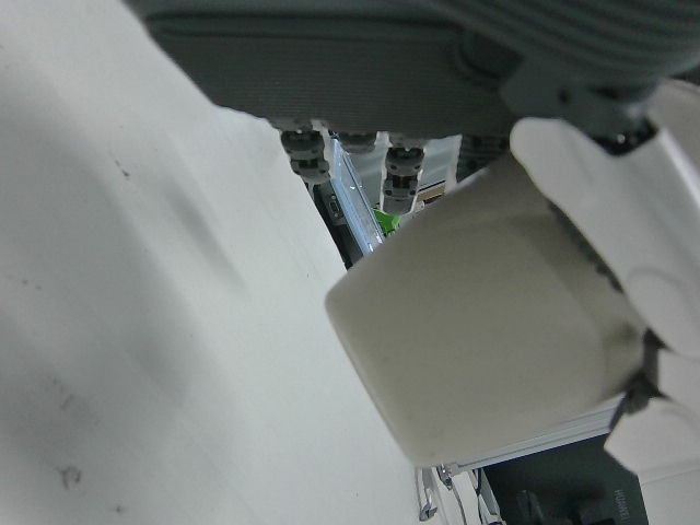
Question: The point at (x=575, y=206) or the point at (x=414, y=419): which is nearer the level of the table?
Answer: the point at (x=414, y=419)

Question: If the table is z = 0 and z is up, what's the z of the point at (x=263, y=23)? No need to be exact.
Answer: around 120 millimeters

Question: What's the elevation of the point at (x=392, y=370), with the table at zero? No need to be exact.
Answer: around 112 millimeters

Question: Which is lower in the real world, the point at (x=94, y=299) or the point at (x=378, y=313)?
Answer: the point at (x=94, y=299)

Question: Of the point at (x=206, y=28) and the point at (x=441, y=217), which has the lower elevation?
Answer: the point at (x=206, y=28)

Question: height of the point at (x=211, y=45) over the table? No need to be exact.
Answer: around 111 millimeters

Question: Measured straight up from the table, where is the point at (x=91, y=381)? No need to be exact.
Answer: around 0 millimeters

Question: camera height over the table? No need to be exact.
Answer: around 135 millimeters

